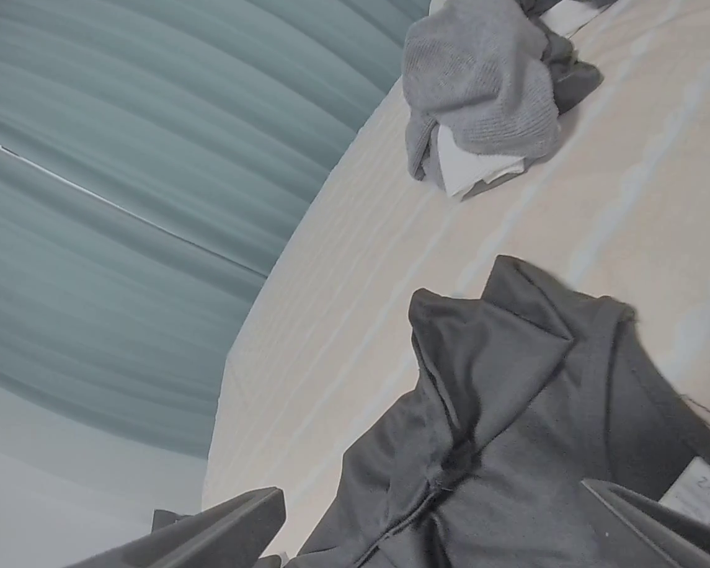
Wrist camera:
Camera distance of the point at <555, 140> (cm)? Estimated at 20.2 cm.
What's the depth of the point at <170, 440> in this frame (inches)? Maybe 80.9 in.
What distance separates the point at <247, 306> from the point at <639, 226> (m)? 1.683 m
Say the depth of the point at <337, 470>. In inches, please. 10.7 in.
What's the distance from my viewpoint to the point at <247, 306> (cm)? The depth is 165.2 cm.
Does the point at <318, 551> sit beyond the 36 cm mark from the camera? no
